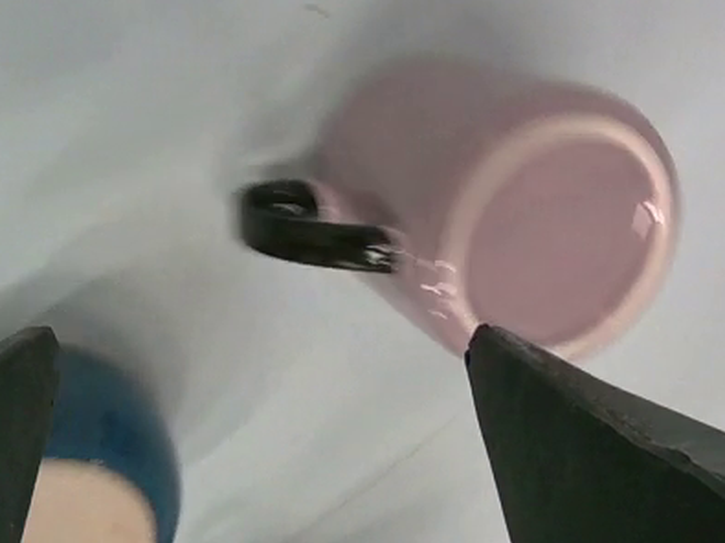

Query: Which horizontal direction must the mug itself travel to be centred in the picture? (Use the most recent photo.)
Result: left
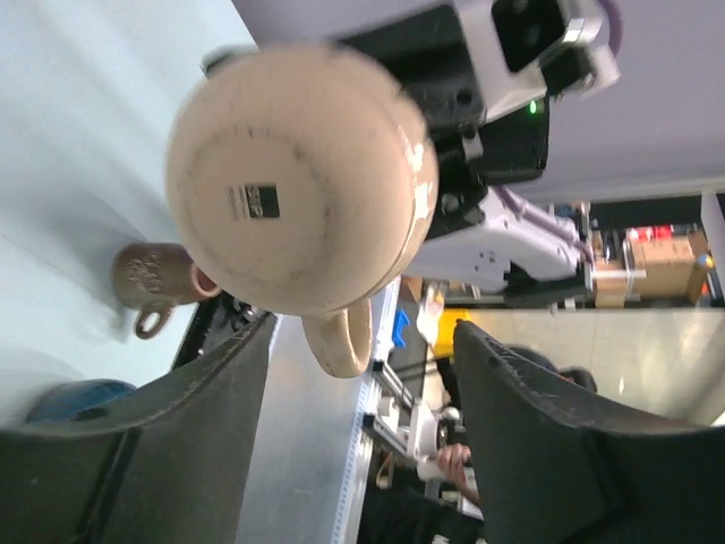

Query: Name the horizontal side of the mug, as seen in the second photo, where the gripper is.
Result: right
